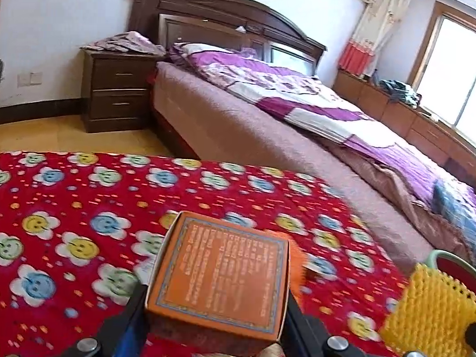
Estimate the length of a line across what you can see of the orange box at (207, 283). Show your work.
Real size: about 4.8 cm
Edges: (153, 269), (286, 304)
Size in pixels = sqrt((286 - 153)^2 + (304 - 269)^2) = 138 px
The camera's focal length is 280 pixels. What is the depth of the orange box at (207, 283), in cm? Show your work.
Distance from the camera = focal length * real size / size in pixels = 280 * 4.8 / 138 = 9.7 cm
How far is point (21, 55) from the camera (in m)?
1.190
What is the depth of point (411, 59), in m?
2.314
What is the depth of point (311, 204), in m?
0.399
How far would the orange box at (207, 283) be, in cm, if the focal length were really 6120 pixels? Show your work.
Distance from the camera = focal length * real size / size in pixels = 6120 * 4.8 / 138 = 212.9 cm
